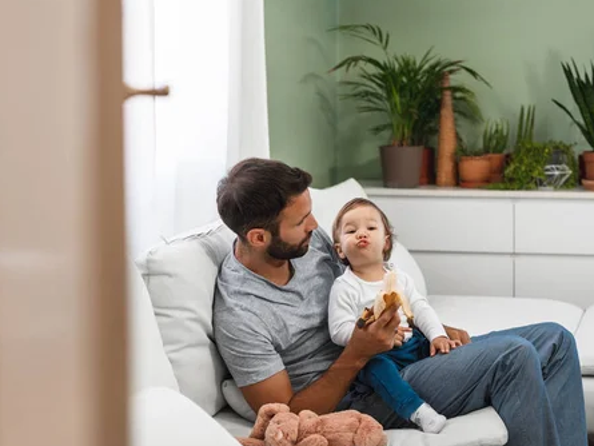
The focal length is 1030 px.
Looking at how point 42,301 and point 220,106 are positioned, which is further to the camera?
point 220,106

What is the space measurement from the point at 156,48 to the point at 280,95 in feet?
3.90

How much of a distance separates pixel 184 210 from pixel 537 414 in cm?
111

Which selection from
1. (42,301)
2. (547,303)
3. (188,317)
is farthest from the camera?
(547,303)

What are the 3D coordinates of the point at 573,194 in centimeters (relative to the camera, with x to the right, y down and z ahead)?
(105, -11, 389)

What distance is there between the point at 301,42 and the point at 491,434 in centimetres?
230

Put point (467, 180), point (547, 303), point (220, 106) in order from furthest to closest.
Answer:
point (467, 180)
point (547, 303)
point (220, 106)

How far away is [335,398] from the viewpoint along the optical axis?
2.14m

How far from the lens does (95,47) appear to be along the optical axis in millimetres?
214

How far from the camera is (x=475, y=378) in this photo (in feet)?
7.24

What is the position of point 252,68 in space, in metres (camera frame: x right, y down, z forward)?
(-0.13, -0.46, 3.08)

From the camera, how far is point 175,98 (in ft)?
8.84

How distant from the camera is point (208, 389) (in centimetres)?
222

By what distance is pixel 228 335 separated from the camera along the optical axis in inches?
85.6

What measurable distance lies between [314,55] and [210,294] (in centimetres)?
216

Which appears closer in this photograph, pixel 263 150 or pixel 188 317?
pixel 188 317

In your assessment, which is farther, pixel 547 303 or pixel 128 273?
pixel 547 303

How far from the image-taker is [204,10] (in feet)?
9.25

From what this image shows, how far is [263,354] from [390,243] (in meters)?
0.54

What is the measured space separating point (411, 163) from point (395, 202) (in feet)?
0.58

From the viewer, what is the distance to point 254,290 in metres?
2.25

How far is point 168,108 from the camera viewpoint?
8.80 feet

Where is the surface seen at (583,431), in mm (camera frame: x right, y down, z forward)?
(650, 473, 2305)
